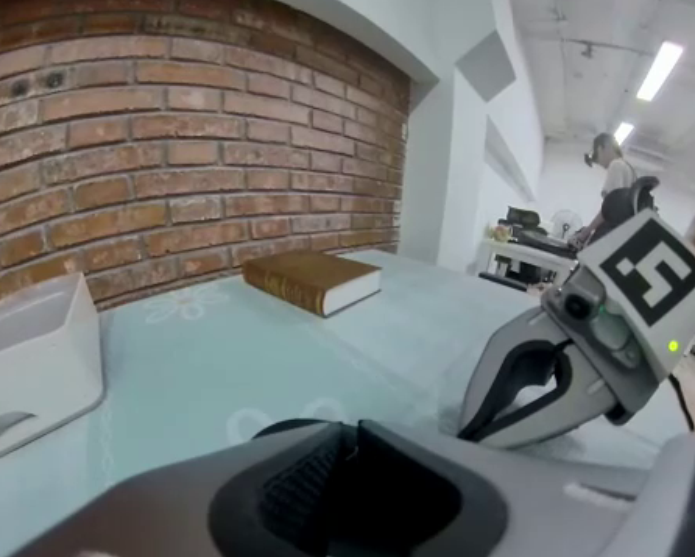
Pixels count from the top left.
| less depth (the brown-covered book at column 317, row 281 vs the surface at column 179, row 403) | the surface at column 179, row 403 |
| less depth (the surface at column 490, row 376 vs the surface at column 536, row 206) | the surface at column 490, row 376 |
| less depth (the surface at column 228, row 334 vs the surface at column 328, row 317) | the surface at column 228, row 334 |
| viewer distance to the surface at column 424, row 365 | 24 cm |
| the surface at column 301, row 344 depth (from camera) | 27 cm |
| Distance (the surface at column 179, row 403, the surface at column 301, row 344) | 14 cm |
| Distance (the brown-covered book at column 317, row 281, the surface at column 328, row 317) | 6 cm |
